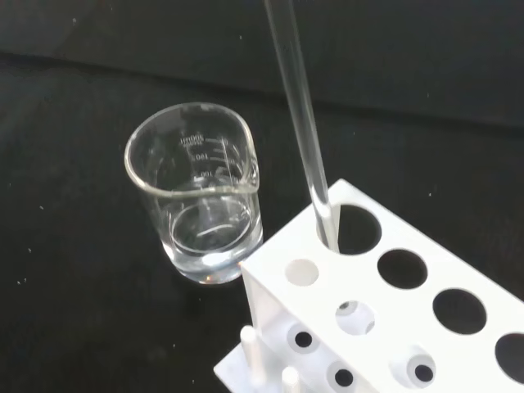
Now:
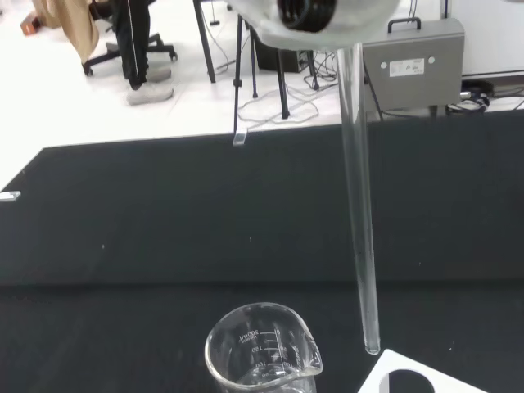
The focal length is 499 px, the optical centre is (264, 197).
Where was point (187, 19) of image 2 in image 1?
out of view
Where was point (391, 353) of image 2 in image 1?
[345, 185]
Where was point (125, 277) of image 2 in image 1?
[91, 58]
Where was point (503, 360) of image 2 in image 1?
[487, 216]
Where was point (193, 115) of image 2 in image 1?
out of view
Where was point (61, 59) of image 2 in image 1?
out of view
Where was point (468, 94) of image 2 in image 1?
out of view
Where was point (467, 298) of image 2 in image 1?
[470, 142]
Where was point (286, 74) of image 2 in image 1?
out of view
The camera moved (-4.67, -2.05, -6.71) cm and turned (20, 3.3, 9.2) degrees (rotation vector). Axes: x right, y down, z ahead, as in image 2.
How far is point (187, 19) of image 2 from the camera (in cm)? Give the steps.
Match in image 1: out of view, so can't triangulate
Estimated depth ≈ 441.3 cm
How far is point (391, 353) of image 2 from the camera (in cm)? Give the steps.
Match in image 1: (345, 185)
Lens distortion: small
With the camera's turn undone = (345, 185) rotated by (-20, -3.3, -9.2) degrees = (330, 352)
Shift in x = 330 − 391 = -61 px
Pixels from centre = 330 − 264 = 66 px
Depth = (focal length × move right − pixels from centre × move ahead) ÷ shift = (499 × (-4.67) − 66 × (-6.71)) ÷ (-61) = (-2330.33 − (-442.86)) ÷ (-61) = -1887.47 ÷ (-61) = 30.9 cm
